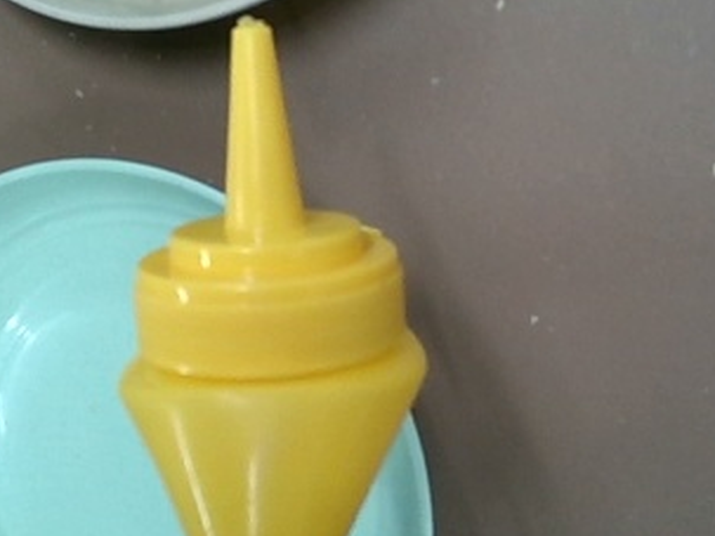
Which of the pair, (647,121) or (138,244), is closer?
(647,121)

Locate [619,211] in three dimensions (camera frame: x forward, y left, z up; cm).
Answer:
(24.1, -6.9, 1.5)

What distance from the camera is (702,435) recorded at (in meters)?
0.24

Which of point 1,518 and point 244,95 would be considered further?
point 1,518

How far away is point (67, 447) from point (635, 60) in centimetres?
21.1

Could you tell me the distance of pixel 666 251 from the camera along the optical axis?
239 millimetres

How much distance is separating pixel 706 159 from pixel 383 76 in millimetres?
89

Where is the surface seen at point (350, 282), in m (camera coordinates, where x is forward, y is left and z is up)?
(0.128, 0.001, -0.002)

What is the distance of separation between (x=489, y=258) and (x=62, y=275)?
0.13 m

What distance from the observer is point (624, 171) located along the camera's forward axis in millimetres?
239

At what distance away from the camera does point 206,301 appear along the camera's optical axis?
12.5 centimetres

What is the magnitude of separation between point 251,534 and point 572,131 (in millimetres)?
156

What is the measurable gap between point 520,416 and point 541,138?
0.255ft

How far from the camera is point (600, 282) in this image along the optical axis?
245 mm

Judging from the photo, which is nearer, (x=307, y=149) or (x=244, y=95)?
(x=244, y=95)

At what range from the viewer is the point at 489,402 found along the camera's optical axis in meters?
0.26

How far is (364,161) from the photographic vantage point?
259 millimetres

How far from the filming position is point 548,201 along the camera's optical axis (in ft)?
0.81

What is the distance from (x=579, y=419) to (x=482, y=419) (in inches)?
1.06

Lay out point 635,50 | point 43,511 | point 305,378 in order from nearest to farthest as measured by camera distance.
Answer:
point 305,378, point 635,50, point 43,511

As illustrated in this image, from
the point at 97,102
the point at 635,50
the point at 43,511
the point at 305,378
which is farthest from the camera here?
the point at 43,511

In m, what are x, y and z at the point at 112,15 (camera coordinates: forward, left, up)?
(0.248, 0.067, 0.069)

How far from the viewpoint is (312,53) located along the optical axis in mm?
259
